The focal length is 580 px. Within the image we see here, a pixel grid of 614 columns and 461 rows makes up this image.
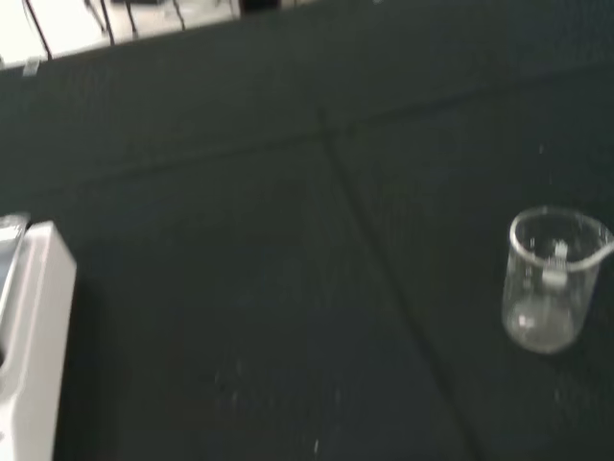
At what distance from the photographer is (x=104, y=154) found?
2.039 ft

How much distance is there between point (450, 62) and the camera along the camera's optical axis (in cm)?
68.6

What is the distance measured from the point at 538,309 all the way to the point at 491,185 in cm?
17.7

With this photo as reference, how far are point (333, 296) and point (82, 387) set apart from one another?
18.4 cm

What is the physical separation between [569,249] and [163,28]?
9.521ft

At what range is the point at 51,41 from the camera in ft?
9.734

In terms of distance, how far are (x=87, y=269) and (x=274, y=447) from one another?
0.771ft

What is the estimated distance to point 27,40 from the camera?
2.991 meters

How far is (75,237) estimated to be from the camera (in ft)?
1.716

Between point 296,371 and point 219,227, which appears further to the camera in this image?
point 219,227

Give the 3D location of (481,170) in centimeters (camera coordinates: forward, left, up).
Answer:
(53.0, -15.4, 5.5)

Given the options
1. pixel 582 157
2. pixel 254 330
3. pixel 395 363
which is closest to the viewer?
pixel 395 363

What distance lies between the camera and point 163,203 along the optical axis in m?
0.546

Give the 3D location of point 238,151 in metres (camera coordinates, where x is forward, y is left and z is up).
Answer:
(0.598, 0.073, 0.082)

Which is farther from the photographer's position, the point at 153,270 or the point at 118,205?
the point at 118,205

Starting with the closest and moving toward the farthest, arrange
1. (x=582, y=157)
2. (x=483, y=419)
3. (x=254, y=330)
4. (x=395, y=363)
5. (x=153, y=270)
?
1. (x=483, y=419)
2. (x=395, y=363)
3. (x=254, y=330)
4. (x=153, y=270)
5. (x=582, y=157)

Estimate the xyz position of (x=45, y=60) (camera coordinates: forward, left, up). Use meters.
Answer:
(0.819, 0.365, 0.236)

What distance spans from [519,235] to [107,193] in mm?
385

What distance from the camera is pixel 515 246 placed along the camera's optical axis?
1.133 ft

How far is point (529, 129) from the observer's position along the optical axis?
1.867 ft

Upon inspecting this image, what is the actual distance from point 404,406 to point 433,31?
54.4 centimetres

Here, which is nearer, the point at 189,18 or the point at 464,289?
the point at 464,289

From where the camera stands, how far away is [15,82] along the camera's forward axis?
777mm
